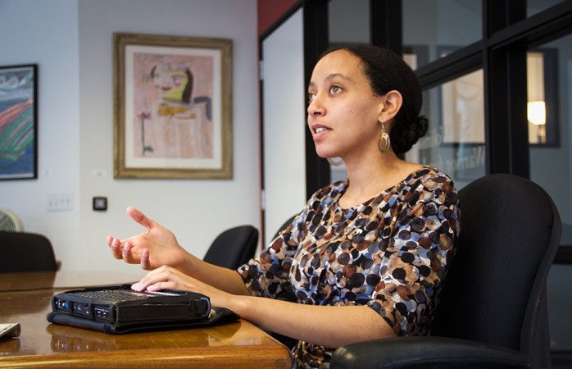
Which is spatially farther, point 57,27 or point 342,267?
point 57,27

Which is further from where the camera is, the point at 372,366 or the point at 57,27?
the point at 57,27

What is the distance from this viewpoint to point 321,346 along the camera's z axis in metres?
1.72

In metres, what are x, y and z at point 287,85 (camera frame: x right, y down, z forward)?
(0.01, -0.66, 5.11)

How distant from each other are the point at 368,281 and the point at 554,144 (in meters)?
1.46

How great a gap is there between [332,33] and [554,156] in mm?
2154

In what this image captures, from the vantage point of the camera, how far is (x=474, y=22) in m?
3.20

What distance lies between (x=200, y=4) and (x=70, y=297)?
176 inches

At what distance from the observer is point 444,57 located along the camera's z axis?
3.39 meters

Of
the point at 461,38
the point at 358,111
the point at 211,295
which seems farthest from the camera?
the point at 461,38

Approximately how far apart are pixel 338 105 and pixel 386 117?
122 mm

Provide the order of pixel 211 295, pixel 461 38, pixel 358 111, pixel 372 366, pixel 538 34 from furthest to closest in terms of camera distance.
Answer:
pixel 461 38 > pixel 538 34 > pixel 358 111 > pixel 211 295 > pixel 372 366

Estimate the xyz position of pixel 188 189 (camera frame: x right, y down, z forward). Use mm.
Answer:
(-702, 38, 5469)

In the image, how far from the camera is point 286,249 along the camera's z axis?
80.0 inches

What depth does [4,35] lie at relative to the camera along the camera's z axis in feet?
18.3

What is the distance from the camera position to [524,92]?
292 centimetres

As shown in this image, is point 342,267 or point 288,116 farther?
point 288,116

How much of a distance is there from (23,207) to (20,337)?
445 cm

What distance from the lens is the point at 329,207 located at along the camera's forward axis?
1953 millimetres

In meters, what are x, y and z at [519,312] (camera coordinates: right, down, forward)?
(0.42, 0.23, 1.37)

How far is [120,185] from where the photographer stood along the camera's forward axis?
5320 millimetres

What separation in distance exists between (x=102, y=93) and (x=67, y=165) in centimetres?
55

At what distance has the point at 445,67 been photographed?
3408 millimetres
